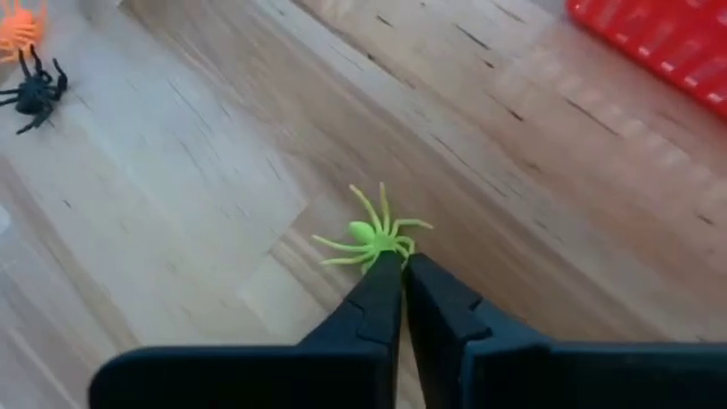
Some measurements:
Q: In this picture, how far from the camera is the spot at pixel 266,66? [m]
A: 0.132 meters
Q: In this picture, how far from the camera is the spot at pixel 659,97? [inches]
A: 4.2 inches
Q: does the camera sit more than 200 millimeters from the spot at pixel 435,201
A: no
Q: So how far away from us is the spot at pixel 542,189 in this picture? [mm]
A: 109 millimeters
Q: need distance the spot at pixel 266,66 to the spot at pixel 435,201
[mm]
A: 77 millimeters
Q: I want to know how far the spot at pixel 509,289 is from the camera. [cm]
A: 10.7 centimeters
